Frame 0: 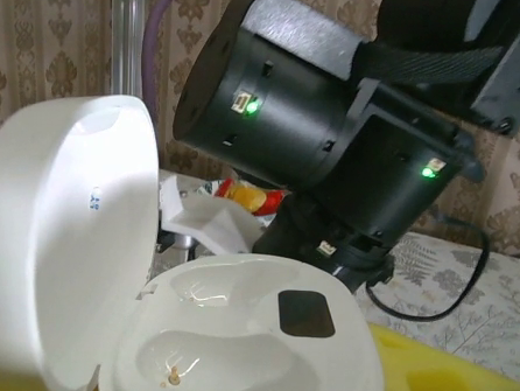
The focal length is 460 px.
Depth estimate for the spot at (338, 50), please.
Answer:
0.175 meters
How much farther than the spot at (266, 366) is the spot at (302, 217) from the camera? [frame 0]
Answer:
0.157 meters
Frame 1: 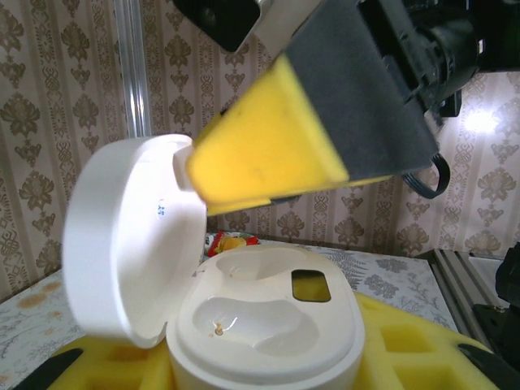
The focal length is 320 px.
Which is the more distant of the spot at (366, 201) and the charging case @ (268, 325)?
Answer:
the spot at (366, 201)
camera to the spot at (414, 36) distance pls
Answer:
0.110 meters
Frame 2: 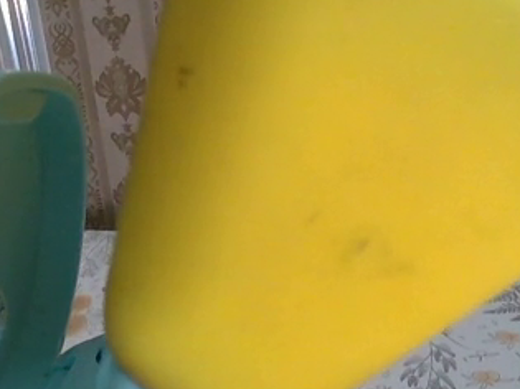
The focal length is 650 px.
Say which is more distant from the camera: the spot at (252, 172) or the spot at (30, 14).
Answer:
the spot at (30, 14)
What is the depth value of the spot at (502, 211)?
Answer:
0.035 meters
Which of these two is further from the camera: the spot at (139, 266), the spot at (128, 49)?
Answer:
the spot at (128, 49)
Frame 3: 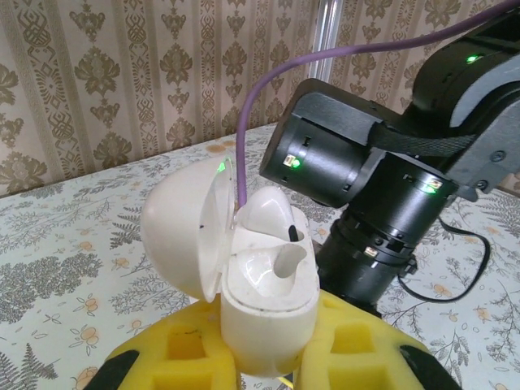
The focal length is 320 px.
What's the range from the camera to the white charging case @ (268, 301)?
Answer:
0.058 meters
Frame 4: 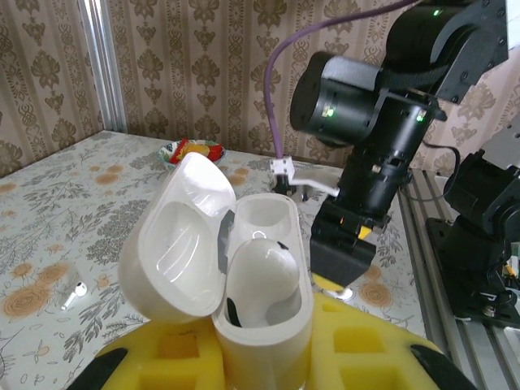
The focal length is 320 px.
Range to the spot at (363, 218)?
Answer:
0.288 meters
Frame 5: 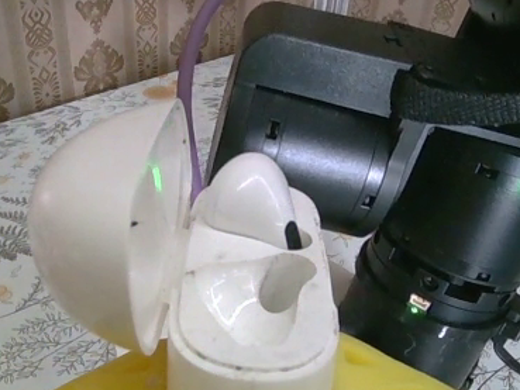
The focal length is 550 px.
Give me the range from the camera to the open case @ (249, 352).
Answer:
0.060 meters
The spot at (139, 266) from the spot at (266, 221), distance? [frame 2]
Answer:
0.009 meters
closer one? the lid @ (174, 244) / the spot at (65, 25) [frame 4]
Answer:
the lid @ (174, 244)
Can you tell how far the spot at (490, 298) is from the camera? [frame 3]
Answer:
0.377 meters
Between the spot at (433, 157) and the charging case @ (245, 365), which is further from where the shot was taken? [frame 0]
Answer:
the spot at (433, 157)
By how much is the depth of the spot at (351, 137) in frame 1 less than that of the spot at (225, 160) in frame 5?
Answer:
0.088 meters
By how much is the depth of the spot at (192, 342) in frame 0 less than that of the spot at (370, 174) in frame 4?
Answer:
0.228 meters
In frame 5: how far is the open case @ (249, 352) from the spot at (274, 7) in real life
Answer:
0.140 meters
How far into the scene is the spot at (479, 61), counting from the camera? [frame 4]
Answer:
0.234 meters
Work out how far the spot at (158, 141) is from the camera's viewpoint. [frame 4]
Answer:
0.758 meters
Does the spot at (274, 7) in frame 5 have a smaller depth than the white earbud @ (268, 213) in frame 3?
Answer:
no
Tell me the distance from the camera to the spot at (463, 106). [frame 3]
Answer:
0.164 meters
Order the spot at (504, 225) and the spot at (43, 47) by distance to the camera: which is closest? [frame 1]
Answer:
the spot at (43, 47)
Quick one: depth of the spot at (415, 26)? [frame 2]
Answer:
0.034 meters
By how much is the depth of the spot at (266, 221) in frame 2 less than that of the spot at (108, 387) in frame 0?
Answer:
0.020 meters
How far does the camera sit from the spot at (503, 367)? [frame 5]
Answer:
0.362 meters
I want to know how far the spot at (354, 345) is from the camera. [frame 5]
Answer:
0.083 meters
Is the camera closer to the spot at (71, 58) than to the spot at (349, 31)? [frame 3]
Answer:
yes
